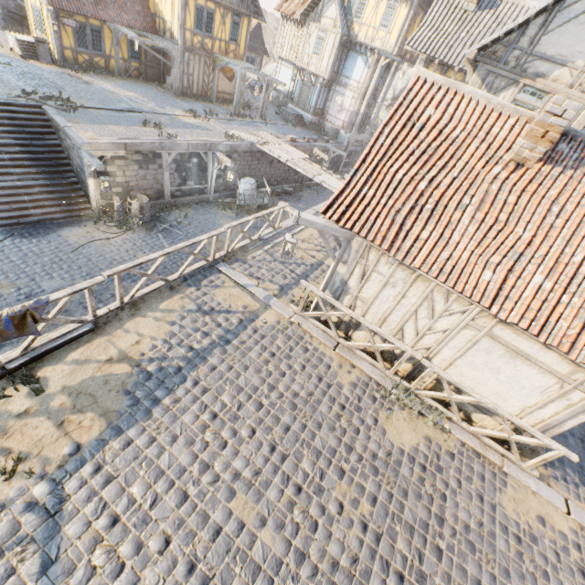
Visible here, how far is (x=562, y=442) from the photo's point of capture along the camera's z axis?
25.7ft

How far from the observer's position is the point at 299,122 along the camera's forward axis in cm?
2678

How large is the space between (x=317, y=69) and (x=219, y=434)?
96.6 feet

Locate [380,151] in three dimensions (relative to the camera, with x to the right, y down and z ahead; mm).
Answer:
(2067, -3310, 6855)

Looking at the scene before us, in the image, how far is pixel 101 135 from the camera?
43.3 ft

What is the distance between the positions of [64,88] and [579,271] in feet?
77.0

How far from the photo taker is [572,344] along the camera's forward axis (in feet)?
17.8

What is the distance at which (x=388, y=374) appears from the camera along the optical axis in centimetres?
752

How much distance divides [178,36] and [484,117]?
878 inches

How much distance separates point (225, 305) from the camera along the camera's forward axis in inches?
308

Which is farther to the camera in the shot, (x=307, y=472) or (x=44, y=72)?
(x=44, y=72)

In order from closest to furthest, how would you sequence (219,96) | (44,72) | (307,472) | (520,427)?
(307,472), (520,427), (44,72), (219,96)

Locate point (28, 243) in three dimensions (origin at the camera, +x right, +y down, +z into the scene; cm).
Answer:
(-1047, -194, 1162)

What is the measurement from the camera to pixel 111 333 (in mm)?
6254

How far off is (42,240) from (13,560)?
1200 cm

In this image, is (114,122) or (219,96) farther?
(219,96)

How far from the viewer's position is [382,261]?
6.64 metres

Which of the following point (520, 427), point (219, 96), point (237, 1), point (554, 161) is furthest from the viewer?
point (219, 96)

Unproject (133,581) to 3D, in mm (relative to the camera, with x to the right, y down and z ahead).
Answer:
(-2059, 3755, 3797)

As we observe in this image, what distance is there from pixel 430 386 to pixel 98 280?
7943 mm

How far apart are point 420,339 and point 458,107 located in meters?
5.47

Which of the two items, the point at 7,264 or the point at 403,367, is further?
the point at 7,264

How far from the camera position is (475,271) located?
5965mm
